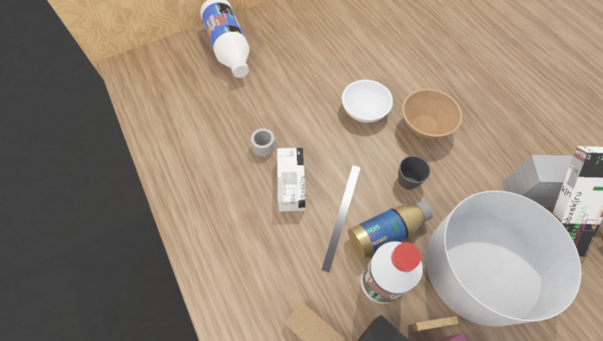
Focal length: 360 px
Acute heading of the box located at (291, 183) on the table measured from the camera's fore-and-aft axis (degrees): 2
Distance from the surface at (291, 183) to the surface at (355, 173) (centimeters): 12
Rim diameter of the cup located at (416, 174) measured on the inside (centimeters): 5
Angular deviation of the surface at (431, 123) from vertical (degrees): 89
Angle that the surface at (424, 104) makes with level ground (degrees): 55
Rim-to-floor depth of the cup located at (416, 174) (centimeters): 4
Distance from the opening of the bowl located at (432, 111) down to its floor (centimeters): 4
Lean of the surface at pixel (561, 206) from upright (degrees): 0
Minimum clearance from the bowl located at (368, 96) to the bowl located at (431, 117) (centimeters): 2
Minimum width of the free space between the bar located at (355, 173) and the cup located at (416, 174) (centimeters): 6
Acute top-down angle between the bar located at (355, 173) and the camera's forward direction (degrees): 19
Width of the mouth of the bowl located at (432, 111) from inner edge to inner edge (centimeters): 9
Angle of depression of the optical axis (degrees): 62
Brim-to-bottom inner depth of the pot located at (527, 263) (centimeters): 8
